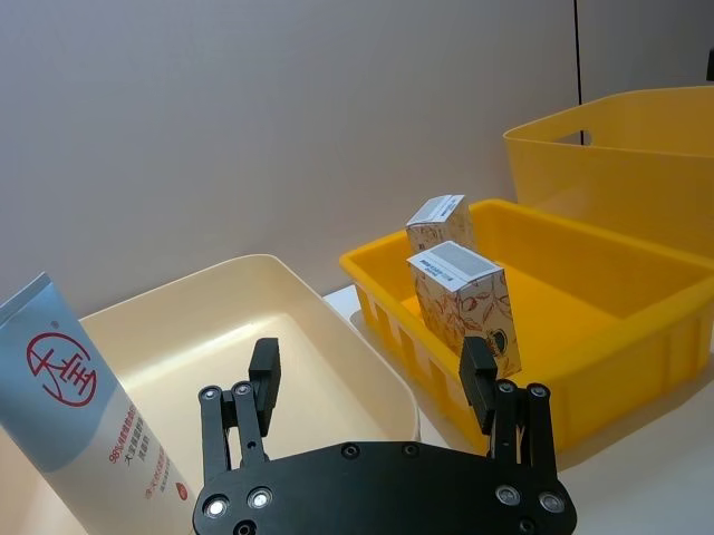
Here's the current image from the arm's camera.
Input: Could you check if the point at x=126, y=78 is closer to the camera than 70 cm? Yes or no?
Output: yes
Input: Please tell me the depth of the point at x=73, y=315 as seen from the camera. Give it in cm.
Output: 22.2 cm
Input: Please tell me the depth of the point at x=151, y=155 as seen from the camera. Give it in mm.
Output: 407 mm
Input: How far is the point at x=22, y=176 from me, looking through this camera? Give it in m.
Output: 0.376 m
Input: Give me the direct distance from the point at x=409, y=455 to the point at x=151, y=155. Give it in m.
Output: 0.385 m
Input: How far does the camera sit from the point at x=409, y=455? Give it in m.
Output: 0.123 m
